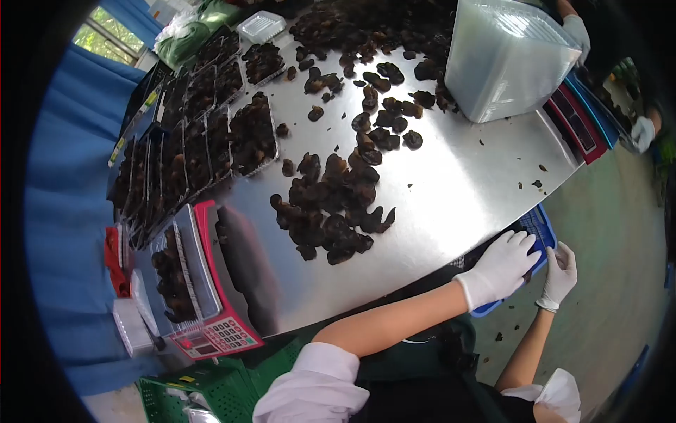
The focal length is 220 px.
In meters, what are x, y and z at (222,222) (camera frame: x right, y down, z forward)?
(-0.299, 0.018, 0.427)

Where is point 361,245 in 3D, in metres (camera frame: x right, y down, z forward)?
(0.013, 0.049, 0.348)

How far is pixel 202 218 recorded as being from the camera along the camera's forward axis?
1.177ft

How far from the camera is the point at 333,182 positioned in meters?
0.365

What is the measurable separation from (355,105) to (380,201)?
0.209 metres

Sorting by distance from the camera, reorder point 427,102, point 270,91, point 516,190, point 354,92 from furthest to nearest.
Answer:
point 270,91, point 354,92, point 427,102, point 516,190

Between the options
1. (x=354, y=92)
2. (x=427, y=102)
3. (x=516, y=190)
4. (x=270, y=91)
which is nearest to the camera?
(x=516, y=190)

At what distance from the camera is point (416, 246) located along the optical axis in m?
0.346

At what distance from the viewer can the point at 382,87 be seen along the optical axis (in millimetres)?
396

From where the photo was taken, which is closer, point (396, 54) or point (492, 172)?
point (492, 172)

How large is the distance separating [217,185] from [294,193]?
0.246 metres

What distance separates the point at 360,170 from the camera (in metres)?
0.358

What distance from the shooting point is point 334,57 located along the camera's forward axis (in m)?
0.449

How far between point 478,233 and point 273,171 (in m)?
0.410

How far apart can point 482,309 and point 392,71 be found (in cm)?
91.3

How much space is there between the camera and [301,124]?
1.408 feet

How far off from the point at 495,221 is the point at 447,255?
11.2 cm

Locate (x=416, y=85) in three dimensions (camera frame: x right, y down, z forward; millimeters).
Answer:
(136, -280, 394)

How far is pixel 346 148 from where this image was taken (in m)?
0.394

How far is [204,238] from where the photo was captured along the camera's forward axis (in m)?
0.342

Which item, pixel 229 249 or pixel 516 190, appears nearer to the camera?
pixel 516 190

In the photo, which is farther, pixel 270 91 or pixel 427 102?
pixel 270 91

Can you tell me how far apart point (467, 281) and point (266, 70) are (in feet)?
2.124
